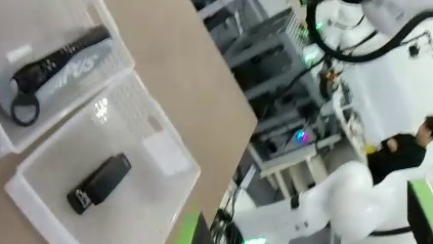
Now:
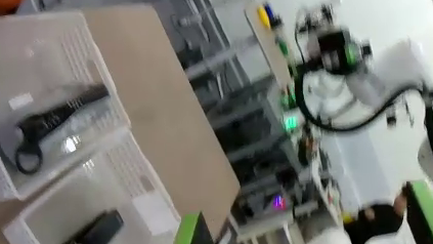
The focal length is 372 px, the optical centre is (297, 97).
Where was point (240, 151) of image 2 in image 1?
[260, 86]
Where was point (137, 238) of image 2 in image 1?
[149, 178]
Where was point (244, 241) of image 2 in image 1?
[267, 176]
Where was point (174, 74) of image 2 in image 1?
[183, 11]
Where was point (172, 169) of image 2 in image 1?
[184, 108]
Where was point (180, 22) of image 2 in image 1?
out of view
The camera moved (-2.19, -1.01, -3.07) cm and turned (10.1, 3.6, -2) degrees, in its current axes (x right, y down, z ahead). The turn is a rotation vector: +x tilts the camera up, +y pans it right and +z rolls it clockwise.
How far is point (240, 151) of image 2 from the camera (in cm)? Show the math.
Same point in image 1: (260, 86)
Lens distortion: small
With the camera's turn undone = (260, 86) rotated by (-10.1, -3.6, 2) degrees = (235, 150)
Disparity in x = 235 - 240 = -5 px, too small to triangulate
Depth by eye ≈ 277.0 cm
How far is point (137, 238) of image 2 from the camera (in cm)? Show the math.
Same point in image 1: (149, 178)
Lens distortion: too large to triangulate
Depth by eye ≈ 57.6 cm
